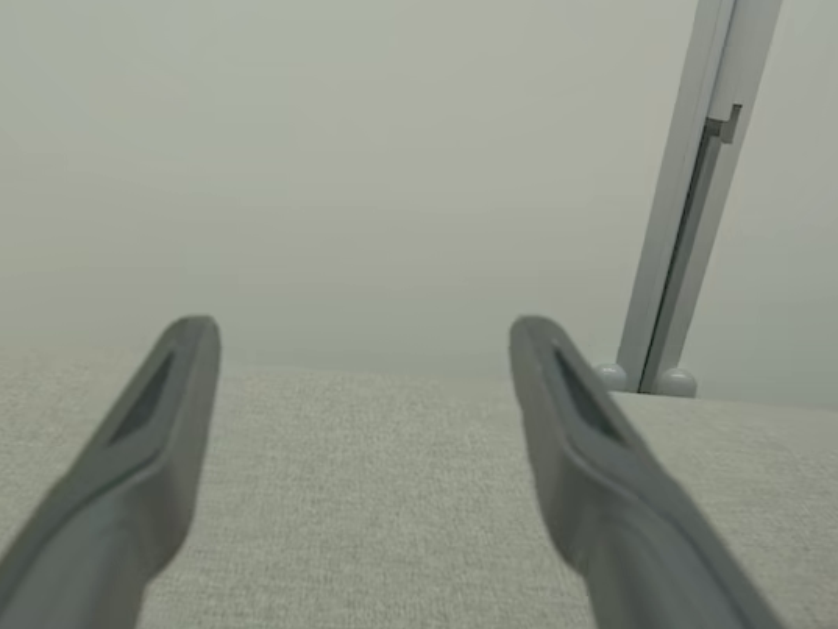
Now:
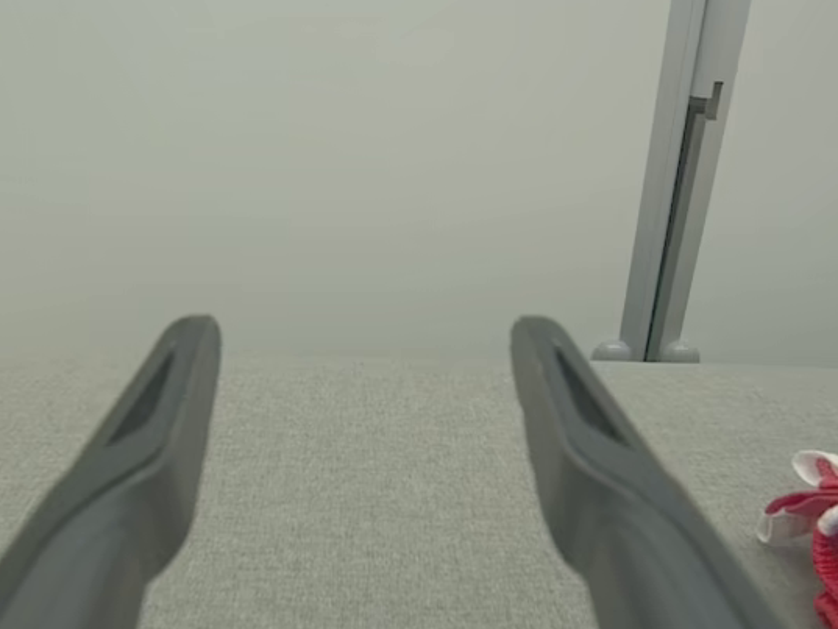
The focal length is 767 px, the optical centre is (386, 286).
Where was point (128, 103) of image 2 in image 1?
[122, 86]
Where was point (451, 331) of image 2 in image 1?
[443, 344]
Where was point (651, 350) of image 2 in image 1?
[647, 379]
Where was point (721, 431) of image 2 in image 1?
[732, 479]
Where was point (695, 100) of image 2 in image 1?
[711, 122]
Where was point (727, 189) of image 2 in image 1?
[738, 215]
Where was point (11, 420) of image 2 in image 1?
out of view
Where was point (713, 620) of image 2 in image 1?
on the gripper
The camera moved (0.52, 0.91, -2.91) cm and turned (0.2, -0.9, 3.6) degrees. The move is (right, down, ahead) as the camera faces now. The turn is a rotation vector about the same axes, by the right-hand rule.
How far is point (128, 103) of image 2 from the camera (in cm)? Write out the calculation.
Same point in image 1: (122, 86)
Lens distortion: small
With the camera's turn undone = (122, 86) rotated by (-0.2, 0.9, -3.6) degrees = (124, 106)
Parallax in x = 124 - 128 = -4 px, too small to triangulate
Estimated depth: about 71.0 cm
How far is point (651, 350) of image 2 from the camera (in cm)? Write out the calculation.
Same point in image 1: (647, 379)
Lens distortion: small
With the camera's turn undone = (647, 379) rotated by (-0.2, 0.9, -3.6) degrees = (666, 365)
Parallax in x = 666 - 651 = 15 px
Pixels from centre = 666 - 386 = 280 px
Depth = (focal length * move right - pixels from centre * move ahead) / parallax = (767 * 0.52 - 280 * (-2.91)) / 15 = (398.84 - (-814.8)) / 15 = 1213.64 / 15 = 80.9 cm
